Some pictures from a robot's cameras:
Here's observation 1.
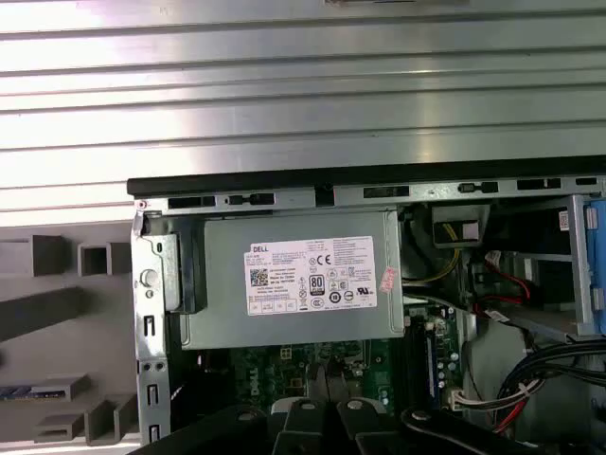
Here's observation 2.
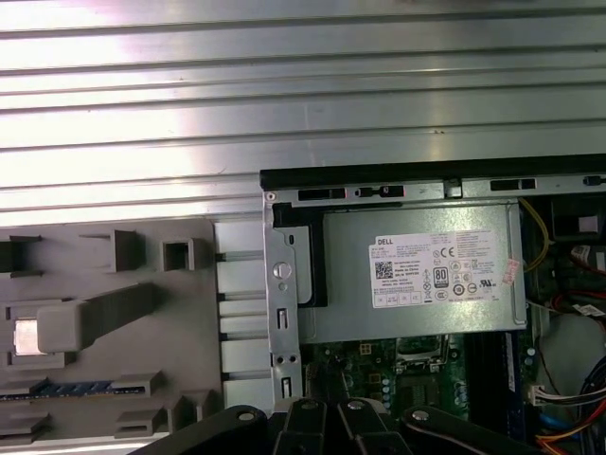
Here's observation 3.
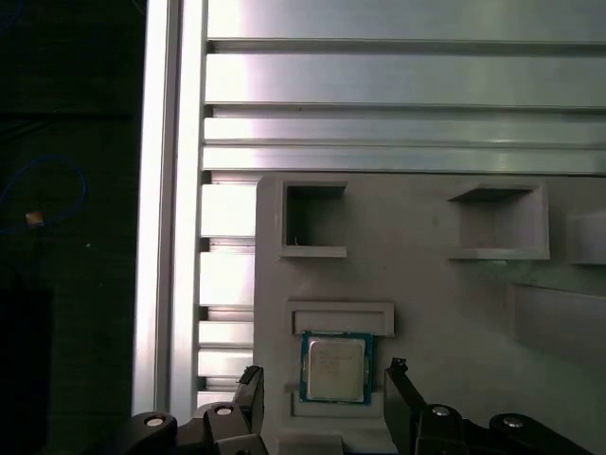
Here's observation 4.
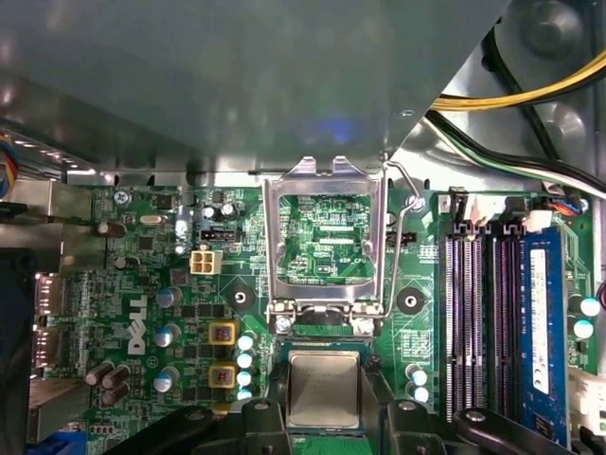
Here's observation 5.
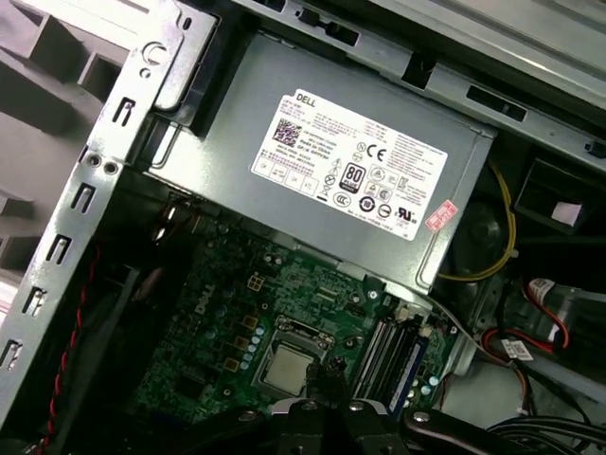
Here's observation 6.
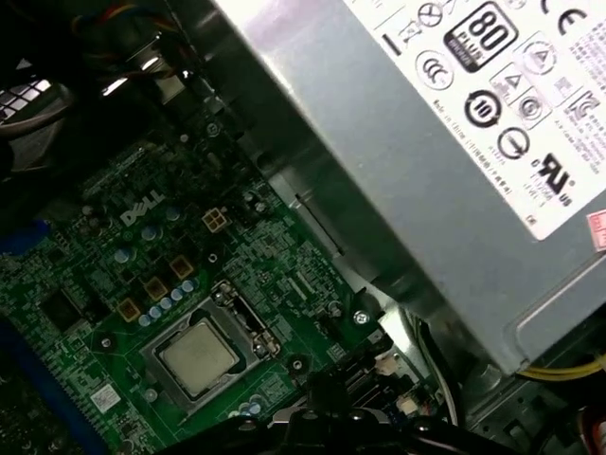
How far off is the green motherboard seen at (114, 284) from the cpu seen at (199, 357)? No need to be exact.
About 6 cm.
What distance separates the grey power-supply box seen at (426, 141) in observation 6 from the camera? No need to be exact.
Depth: 7 cm.
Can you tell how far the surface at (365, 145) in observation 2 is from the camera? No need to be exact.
About 39 cm from the camera.
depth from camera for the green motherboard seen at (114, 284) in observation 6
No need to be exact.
Roughly 21 cm.
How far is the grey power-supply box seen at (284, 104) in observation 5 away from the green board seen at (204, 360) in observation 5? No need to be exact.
About 22 cm, straight-line.
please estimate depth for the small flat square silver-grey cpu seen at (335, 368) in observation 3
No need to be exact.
Looks like 19 cm.
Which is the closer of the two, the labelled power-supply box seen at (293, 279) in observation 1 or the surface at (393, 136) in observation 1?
The labelled power-supply box seen at (293, 279) in observation 1 sits closer.
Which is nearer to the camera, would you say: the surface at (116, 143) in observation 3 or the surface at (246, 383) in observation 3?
Looks like the surface at (246, 383) in observation 3.
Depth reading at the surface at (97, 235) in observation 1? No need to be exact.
Looks like 38 cm.
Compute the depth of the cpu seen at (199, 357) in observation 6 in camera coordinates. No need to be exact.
It's 20 cm away.
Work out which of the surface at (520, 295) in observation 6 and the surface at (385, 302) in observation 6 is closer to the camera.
The surface at (520, 295) in observation 6 is the nearer one.
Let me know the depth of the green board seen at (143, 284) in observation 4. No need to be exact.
Maybe 17 cm.
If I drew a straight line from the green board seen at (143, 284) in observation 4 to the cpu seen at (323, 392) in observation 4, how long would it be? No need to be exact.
Around 9 cm, point to point.
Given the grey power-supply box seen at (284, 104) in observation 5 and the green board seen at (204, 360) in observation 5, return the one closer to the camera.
I'd say the grey power-supply box.
